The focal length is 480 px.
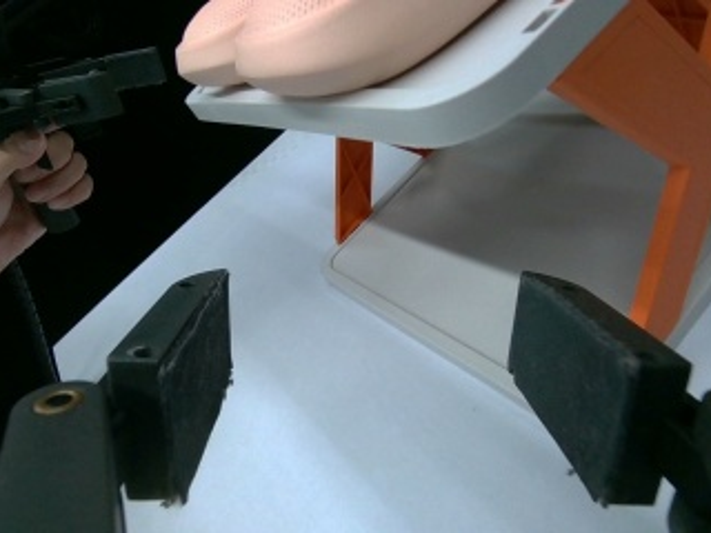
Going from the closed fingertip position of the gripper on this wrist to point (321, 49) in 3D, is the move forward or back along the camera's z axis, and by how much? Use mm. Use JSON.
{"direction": "forward", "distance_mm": 24}

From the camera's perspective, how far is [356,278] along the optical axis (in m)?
0.36

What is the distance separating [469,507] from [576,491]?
0.05m

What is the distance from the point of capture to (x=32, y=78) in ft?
1.02

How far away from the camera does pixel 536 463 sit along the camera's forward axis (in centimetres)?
22.6

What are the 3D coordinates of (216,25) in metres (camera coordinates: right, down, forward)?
(-0.062, -0.108, 0.212)

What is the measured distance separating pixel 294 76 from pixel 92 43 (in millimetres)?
1085

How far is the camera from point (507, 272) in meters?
0.30

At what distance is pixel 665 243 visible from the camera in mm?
194

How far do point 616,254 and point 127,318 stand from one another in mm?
476

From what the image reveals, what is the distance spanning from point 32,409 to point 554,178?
0.33m

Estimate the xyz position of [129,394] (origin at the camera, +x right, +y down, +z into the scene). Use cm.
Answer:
(-3.2, 1.8, 6.7)

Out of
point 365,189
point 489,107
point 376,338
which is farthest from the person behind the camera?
point 365,189

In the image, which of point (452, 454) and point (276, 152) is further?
point (276, 152)

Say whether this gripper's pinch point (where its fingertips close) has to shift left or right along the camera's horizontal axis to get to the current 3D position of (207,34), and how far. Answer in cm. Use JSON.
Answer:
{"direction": "left", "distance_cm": 6.8}

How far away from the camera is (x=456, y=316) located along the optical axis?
294 mm

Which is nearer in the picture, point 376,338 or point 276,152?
point 376,338

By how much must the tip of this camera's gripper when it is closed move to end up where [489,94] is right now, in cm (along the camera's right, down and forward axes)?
(3.1, -4.8, 0.5)

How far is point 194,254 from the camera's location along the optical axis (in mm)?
554

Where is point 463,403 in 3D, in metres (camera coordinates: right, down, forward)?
(0.057, 0.073, 0.263)

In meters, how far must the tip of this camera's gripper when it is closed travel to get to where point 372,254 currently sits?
0.26

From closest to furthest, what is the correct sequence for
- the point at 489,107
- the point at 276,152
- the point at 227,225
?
the point at 489,107
the point at 227,225
the point at 276,152

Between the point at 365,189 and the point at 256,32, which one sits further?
the point at 365,189

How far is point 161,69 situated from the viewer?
13.69 inches

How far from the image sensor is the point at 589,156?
12.93 inches

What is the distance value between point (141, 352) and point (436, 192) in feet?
1.11

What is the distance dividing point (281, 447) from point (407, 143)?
0.757ft
